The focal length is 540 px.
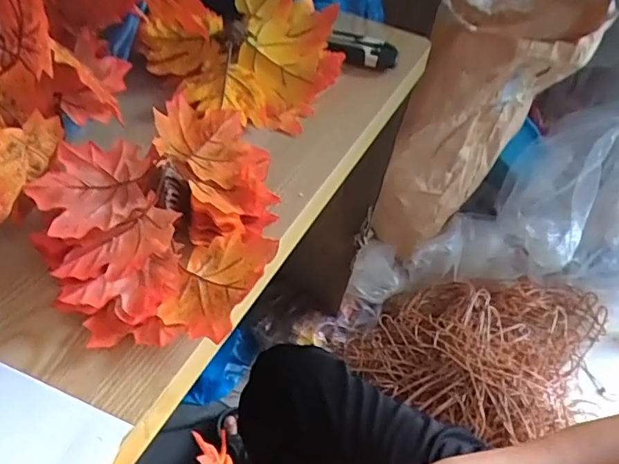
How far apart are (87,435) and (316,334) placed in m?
0.870

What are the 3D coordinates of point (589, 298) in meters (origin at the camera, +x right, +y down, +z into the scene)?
(0.627, 0.149, 1.213)

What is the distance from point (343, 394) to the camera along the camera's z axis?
0.574 metres

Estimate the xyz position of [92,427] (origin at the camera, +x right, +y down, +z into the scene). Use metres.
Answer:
(-0.128, 0.116, 0.320)

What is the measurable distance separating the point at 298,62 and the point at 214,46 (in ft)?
0.284

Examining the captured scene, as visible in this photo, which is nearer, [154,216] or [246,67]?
[154,216]

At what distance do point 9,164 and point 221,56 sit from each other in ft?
0.820

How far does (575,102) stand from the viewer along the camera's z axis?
149.7cm

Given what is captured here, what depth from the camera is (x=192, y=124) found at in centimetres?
44.9

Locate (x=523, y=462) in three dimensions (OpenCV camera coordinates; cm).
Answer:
(13.2, 14.2, 33.4)

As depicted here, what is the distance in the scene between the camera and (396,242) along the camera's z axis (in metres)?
1.268

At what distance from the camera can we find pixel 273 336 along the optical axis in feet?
3.786

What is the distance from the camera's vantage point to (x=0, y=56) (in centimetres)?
38.7

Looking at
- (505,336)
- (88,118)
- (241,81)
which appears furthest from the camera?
(505,336)

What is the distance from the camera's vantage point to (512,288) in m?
1.206

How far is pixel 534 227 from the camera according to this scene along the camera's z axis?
117.5cm

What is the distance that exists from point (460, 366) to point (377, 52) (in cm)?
68.4

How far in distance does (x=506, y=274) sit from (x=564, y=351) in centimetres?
22.1

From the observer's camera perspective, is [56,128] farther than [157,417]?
Yes

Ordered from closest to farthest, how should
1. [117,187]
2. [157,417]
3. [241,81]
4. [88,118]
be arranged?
[157,417] < [117,187] < [88,118] < [241,81]

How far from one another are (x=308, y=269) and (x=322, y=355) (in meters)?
0.429

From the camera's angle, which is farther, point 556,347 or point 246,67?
point 556,347

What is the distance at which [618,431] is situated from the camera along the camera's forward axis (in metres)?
0.345
